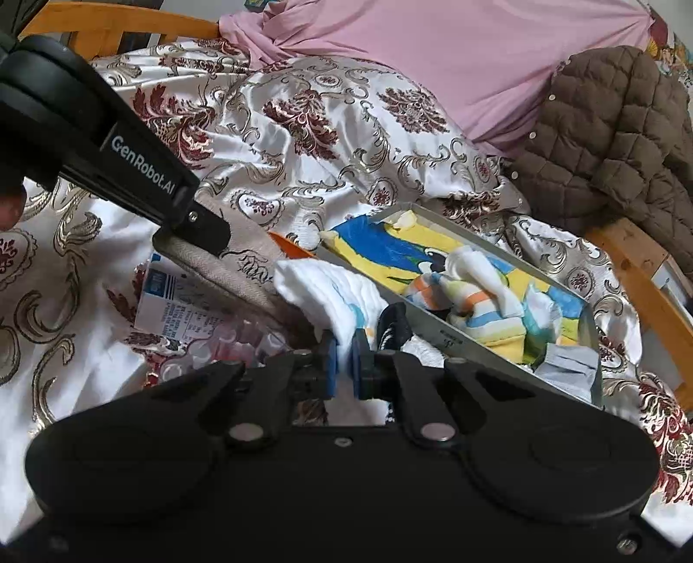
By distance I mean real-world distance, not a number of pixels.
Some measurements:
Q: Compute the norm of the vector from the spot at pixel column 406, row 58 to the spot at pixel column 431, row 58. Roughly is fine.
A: roughly 0.08m
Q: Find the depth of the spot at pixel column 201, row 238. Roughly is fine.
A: roughly 0.17m
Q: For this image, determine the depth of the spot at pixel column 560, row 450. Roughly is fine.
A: roughly 0.05m
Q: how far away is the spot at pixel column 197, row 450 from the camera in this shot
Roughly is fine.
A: roughly 0.05m
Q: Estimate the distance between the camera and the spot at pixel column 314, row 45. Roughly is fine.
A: roughly 0.78m
